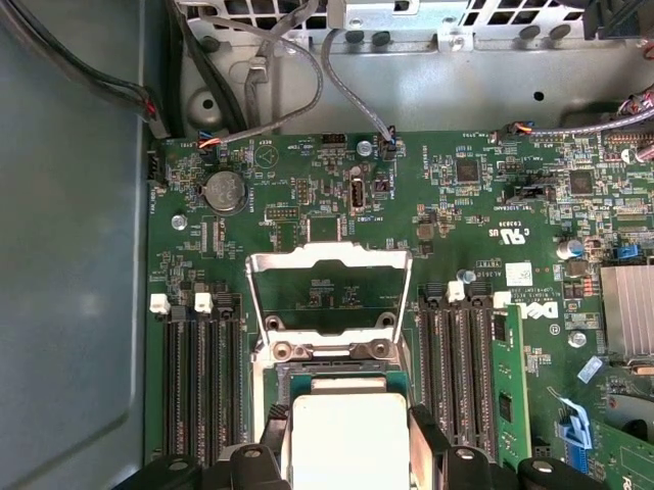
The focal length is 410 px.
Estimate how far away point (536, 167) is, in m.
0.206
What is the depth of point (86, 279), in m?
0.155
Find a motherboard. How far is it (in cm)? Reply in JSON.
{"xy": [557, 336], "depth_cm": 19.7}
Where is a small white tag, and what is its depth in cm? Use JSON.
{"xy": [518, 271], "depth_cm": 20.0}
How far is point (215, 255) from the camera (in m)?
0.201
